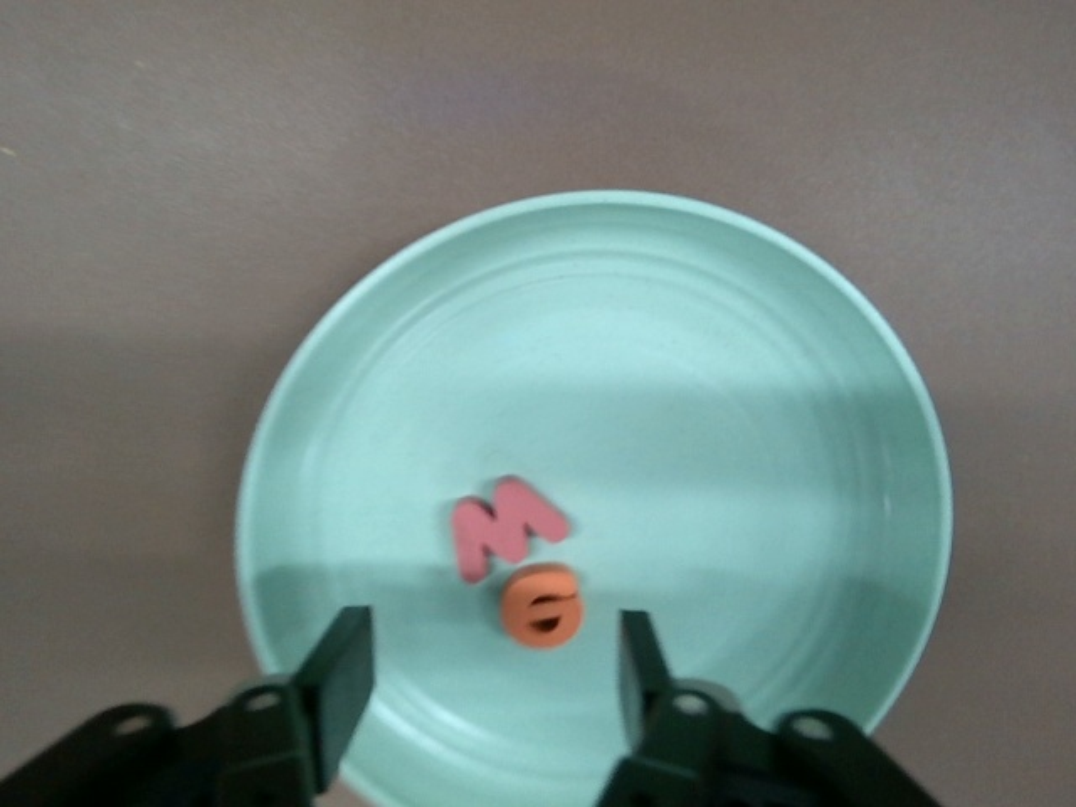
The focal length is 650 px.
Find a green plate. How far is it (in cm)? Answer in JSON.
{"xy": [599, 337], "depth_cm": 18.9}
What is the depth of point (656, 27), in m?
0.18
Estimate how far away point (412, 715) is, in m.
0.20
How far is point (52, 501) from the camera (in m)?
0.20
